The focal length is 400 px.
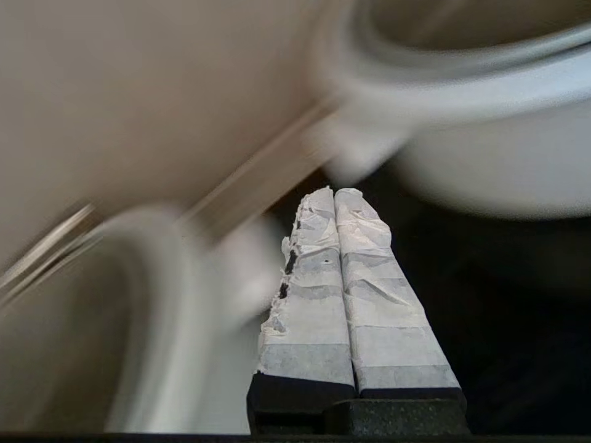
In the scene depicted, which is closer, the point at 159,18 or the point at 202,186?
the point at 159,18

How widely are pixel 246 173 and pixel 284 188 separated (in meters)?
0.067

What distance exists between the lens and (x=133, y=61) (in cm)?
40.8

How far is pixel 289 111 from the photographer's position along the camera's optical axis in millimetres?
492

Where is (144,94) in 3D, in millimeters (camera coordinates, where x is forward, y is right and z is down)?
(428, -160, -135)

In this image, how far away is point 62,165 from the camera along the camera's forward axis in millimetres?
442

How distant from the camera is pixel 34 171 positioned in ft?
1.411

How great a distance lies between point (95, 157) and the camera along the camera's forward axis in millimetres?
449

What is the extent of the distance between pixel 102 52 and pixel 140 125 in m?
0.080

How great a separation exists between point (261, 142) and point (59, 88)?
22.1 cm

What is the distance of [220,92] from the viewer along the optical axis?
17.87 inches

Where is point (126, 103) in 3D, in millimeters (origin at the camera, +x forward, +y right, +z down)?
(427, -179, -125)

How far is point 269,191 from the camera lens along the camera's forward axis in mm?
491

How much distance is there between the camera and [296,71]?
18.34 inches

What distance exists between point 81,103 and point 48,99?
1.14 inches

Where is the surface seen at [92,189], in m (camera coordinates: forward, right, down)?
(0.466, -0.236, -0.037)

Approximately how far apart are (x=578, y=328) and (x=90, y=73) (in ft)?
1.508

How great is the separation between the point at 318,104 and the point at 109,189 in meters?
0.271

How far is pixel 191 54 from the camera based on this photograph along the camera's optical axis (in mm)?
422
